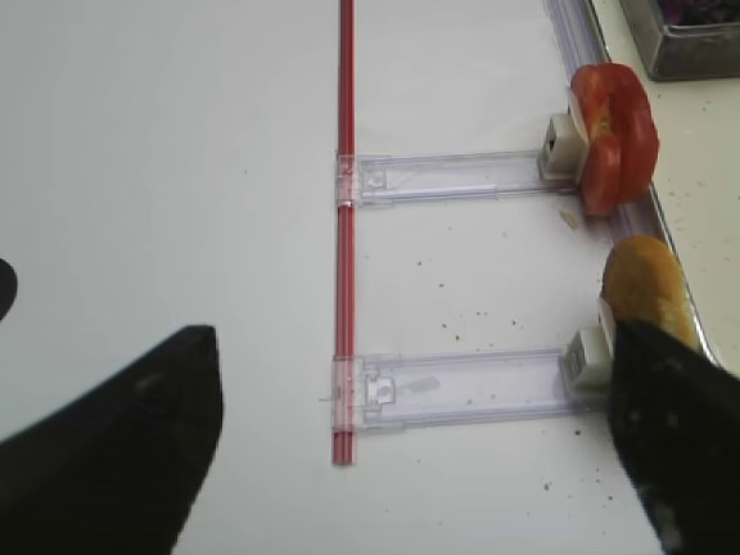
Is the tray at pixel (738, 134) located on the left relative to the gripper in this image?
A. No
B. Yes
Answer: A
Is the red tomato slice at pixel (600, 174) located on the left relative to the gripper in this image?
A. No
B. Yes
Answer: A
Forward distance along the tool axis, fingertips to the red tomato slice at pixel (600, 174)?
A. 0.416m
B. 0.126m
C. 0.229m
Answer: C
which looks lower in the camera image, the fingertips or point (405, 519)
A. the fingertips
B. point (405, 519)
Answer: B
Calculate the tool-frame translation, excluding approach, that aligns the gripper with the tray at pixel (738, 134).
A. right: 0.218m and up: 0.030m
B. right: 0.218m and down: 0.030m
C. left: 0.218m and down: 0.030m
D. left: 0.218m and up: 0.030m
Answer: B
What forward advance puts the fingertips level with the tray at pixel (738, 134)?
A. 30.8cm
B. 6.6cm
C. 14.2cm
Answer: A
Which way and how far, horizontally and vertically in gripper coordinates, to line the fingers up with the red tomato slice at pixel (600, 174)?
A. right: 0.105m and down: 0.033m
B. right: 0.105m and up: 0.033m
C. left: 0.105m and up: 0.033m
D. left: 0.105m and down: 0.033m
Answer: A
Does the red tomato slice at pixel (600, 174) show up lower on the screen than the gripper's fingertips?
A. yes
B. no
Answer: B
